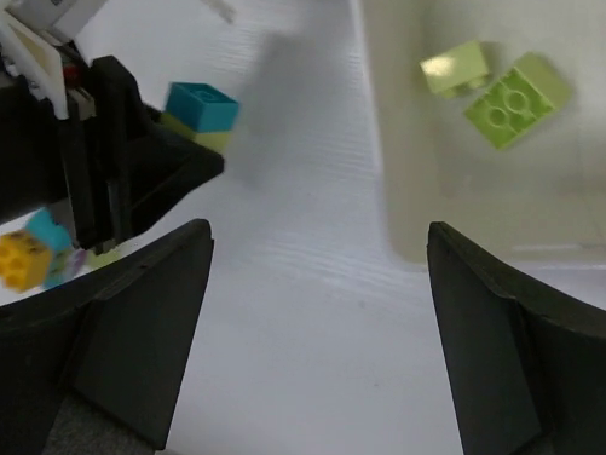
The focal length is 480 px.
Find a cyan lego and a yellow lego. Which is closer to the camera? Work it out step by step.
Cyan lego: pixel (200, 107), depth ≈ 27.4 cm
Yellow lego: pixel (23, 257), depth ≈ 32.8 cm
Depths: 27.4 < 32.8
Answer: cyan lego
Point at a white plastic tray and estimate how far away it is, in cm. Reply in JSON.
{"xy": [604, 188], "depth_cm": 26.5}
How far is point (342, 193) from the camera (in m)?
0.322
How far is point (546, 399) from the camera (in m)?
0.066
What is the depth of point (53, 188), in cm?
20.6
